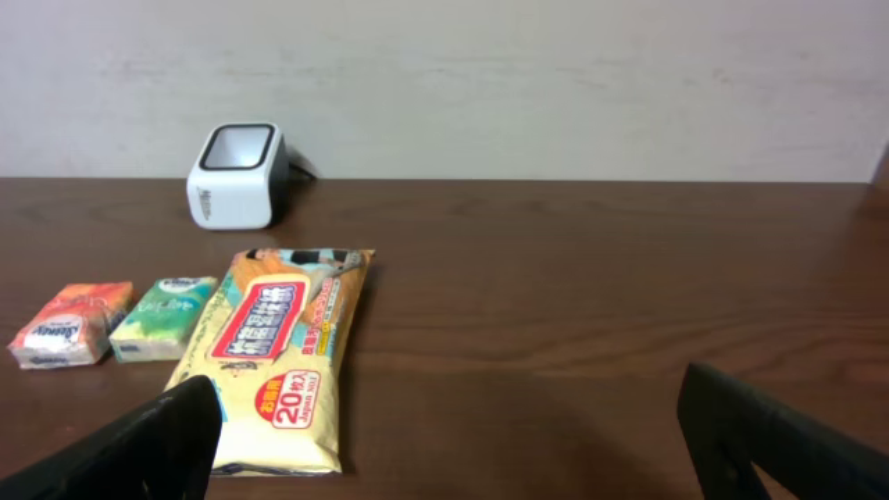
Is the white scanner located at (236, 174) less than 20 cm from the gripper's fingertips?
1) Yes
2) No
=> 2
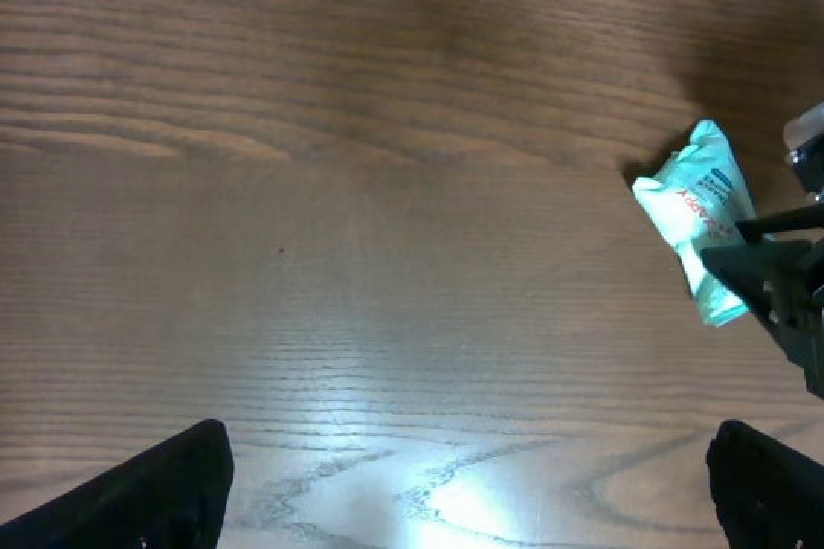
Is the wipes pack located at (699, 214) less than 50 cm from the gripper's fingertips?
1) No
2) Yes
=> 2
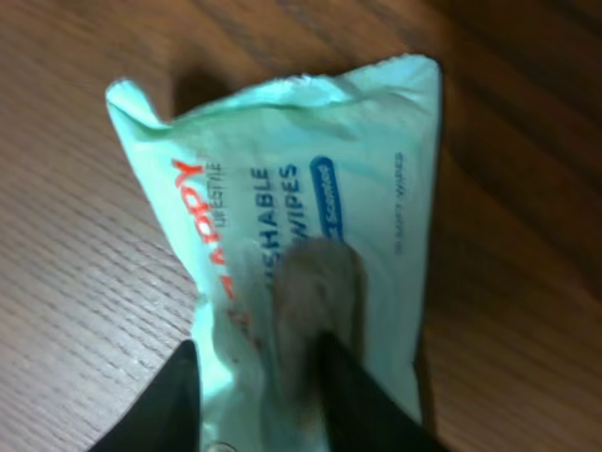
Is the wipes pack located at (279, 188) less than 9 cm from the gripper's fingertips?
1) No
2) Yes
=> 2
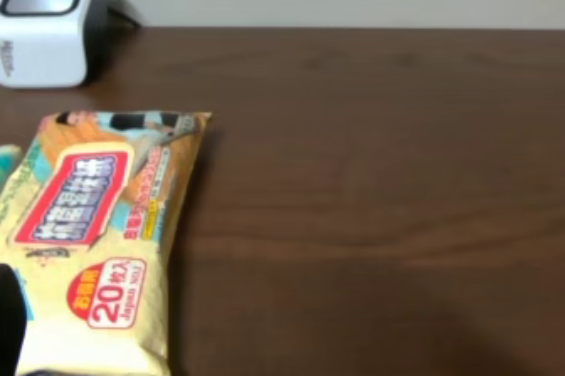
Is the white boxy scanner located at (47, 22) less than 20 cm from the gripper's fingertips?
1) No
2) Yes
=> 1
